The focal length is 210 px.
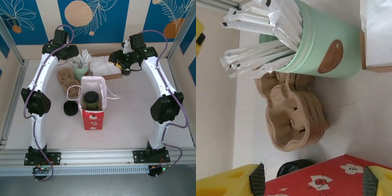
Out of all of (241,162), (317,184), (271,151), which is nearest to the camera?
(317,184)

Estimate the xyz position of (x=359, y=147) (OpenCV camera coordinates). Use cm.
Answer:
(12.0, 9.0, 37.5)

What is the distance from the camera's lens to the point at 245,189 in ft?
0.24

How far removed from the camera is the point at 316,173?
0.30m

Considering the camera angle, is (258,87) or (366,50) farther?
(258,87)

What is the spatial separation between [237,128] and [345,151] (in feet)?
1.45

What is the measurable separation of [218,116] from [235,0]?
1.362 feet

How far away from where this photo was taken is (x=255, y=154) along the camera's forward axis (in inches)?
25.34

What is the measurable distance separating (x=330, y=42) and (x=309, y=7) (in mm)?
55

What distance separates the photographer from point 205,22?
0.74m

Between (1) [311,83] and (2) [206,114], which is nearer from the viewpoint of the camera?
(1) [311,83]

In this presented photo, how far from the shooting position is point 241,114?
0.71 meters

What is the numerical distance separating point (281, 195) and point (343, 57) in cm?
21.6

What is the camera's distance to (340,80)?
0.41m

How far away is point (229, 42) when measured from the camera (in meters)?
0.80

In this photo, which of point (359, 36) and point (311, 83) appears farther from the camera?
point (311, 83)

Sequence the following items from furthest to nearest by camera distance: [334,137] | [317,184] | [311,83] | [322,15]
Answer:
[311,83] → [334,137] → [322,15] → [317,184]

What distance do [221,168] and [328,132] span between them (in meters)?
0.55

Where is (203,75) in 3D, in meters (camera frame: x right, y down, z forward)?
(-0.310, -0.079, 0.749)

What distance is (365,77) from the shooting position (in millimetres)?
369

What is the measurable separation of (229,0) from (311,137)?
2.043 feet

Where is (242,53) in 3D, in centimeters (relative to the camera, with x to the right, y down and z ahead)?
(-7.2, -6.2, 30.3)

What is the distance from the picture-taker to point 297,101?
37.2 cm
